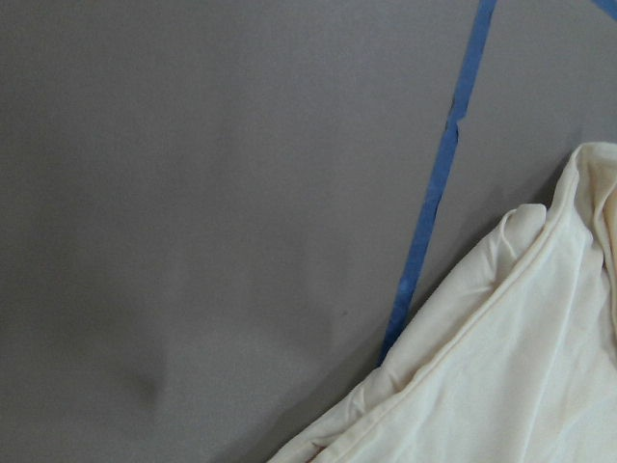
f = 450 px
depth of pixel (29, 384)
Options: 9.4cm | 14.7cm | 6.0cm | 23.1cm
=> 14.7cm
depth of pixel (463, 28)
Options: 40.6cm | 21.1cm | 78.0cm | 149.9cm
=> 21.1cm
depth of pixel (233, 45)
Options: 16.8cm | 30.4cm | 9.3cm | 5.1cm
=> 16.8cm
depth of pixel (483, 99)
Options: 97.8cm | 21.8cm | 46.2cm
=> 21.8cm
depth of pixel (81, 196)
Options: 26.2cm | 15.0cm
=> 15.0cm
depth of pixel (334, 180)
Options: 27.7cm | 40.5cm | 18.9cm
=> 18.9cm
